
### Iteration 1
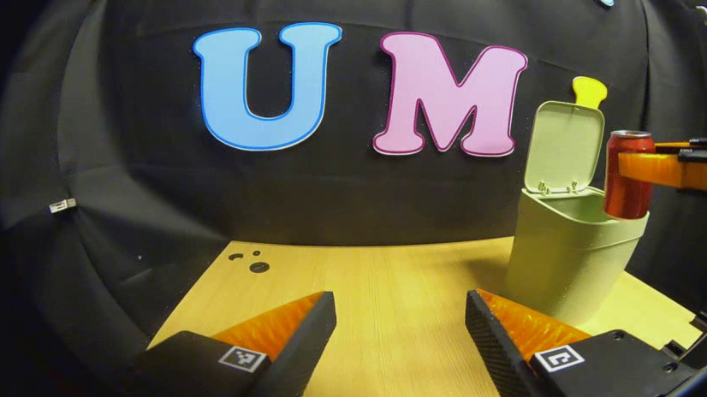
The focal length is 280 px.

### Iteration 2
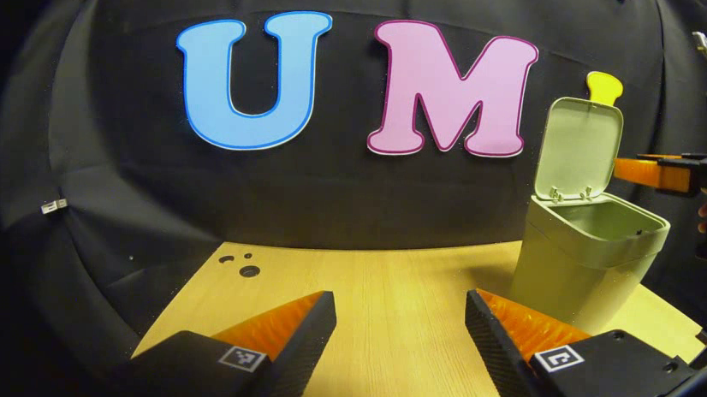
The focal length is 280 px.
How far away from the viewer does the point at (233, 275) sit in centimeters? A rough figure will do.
~63 cm
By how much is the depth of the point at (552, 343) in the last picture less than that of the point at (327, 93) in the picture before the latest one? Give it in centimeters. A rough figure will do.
46 cm
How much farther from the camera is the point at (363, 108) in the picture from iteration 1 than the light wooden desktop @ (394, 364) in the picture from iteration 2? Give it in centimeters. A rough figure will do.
17 cm
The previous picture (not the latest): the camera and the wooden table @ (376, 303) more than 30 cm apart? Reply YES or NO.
YES
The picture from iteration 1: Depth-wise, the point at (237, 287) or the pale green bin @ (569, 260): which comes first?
the pale green bin @ (569, 260)
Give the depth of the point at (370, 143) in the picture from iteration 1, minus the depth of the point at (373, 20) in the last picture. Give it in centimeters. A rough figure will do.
19 cm
